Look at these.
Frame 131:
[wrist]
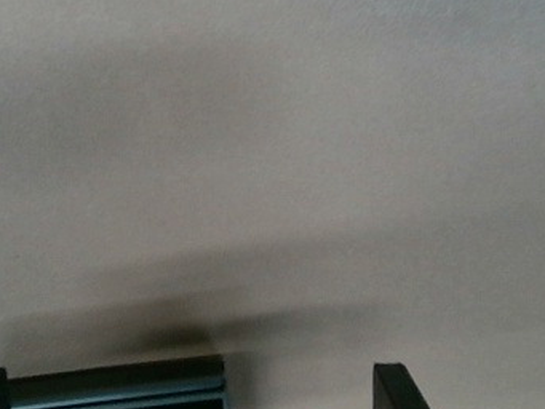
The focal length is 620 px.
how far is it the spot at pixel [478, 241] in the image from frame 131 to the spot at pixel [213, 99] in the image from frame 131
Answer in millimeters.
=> ~88 millimeters
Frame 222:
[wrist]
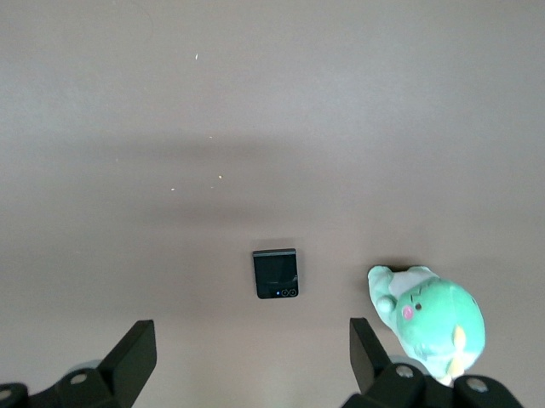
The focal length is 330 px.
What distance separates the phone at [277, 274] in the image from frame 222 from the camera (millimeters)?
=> ~547 millimeters
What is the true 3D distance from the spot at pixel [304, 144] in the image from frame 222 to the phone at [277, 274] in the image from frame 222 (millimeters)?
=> ~216 millimeters
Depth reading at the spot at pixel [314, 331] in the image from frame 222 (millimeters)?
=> ~585 millimeters
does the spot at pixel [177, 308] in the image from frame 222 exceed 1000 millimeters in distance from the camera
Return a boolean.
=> false
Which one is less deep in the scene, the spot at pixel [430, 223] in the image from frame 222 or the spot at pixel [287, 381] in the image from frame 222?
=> the spot at pixel [430, 223] in the image from frame 222
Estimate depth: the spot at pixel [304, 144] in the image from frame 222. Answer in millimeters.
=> ~507 millimeters
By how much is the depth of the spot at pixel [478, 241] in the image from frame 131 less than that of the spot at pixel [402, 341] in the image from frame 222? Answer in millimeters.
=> 240 millimeters
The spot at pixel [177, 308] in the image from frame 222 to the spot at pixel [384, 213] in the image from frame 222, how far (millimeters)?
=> ~393 millimeters
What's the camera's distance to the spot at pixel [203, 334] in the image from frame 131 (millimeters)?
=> ~187 millimeters
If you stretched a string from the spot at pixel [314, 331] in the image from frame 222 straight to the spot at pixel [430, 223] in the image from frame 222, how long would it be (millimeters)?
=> ~271 millimeters
